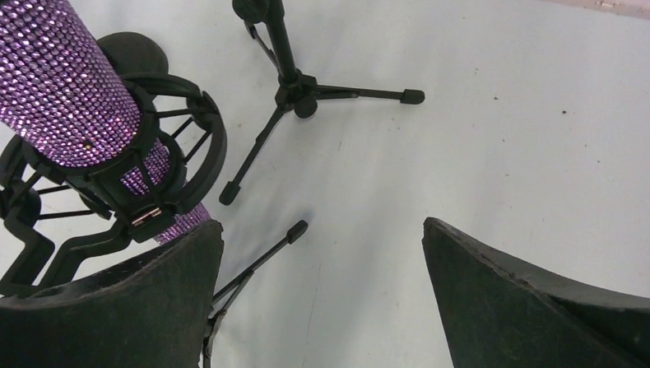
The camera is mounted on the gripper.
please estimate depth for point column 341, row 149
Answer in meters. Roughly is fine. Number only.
0.34
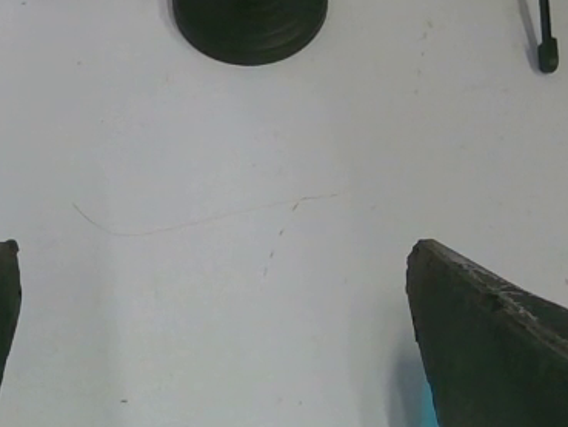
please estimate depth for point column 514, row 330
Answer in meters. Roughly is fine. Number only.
0.10
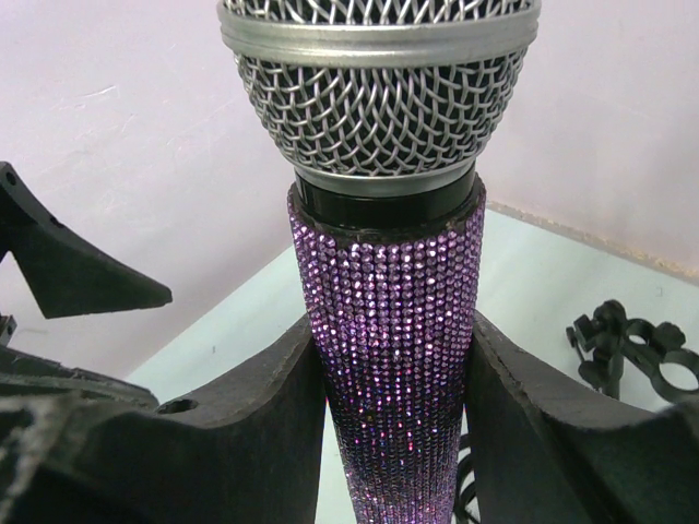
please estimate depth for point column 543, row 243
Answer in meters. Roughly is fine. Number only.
0.60
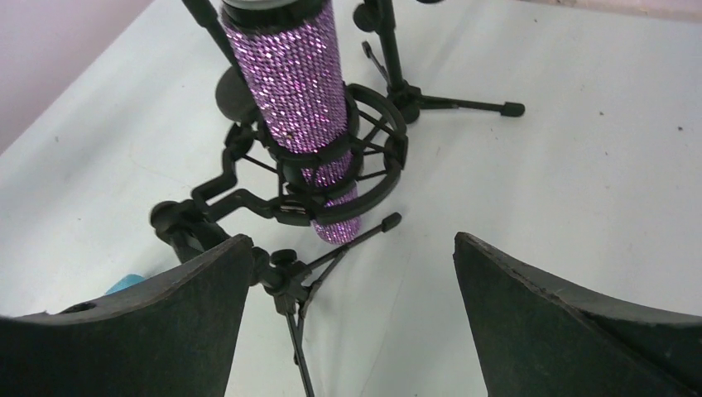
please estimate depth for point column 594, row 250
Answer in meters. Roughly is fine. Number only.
0.29
